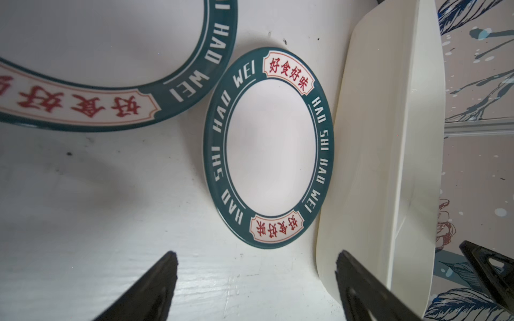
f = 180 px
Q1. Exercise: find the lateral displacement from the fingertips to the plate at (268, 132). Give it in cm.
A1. 1.6 right

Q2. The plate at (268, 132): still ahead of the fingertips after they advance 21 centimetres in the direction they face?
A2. no

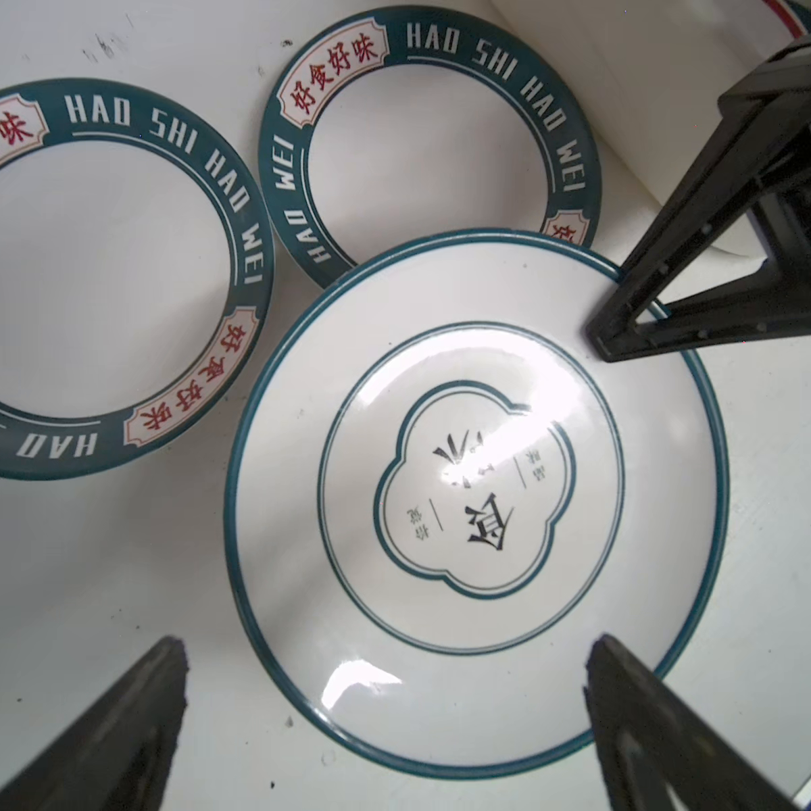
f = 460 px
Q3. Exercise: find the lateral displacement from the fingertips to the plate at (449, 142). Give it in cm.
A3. 4.0 right

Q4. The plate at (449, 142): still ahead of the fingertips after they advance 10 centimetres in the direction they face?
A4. yes

